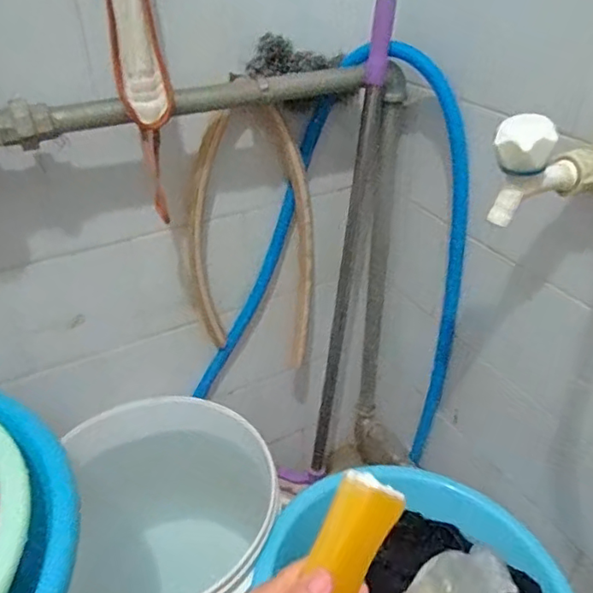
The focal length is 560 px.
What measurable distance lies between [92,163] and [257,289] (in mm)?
277

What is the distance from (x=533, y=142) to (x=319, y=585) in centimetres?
33.0

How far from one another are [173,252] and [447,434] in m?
0.478

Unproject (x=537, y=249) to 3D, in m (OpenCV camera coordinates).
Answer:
(0.251, -0.049, 0.589)

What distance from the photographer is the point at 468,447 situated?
80.9 cm

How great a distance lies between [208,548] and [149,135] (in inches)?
25.14

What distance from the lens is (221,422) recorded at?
85.9 centimetres

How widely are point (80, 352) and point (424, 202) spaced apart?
0.504m

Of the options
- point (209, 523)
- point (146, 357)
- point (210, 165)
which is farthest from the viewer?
point (209, 523)

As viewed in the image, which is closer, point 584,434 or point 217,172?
point 584,434

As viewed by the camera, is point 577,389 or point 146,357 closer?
point 577,389

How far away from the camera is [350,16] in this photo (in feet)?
2.231

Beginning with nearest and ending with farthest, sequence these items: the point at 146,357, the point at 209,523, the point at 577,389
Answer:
the point at 577,389, the point at 146,357, the point at 209,523

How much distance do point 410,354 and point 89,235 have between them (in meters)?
0.521

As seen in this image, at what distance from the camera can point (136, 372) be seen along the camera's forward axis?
773 millimetres

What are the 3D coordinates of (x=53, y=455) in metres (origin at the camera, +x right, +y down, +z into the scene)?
(-0.232, 0.152, 0.540)

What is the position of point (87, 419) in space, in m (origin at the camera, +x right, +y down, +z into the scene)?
(-0.277, 0.163, 0.749)

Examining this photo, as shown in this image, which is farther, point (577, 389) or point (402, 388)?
point (402, 388)

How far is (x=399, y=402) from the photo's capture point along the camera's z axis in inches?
37.55

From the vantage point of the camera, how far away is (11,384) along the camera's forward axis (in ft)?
2.257

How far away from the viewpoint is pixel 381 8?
606mm

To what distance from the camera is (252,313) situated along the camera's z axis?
0.808m

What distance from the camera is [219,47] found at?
2.118ft
